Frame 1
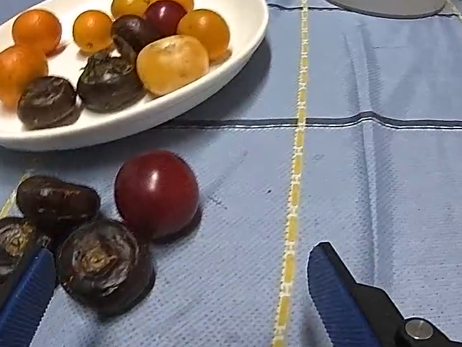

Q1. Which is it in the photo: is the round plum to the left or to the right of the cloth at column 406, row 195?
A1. left

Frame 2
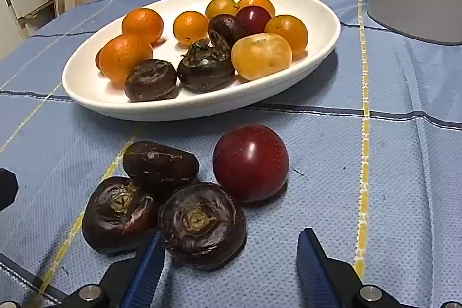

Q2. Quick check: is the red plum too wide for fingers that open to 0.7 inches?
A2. yes

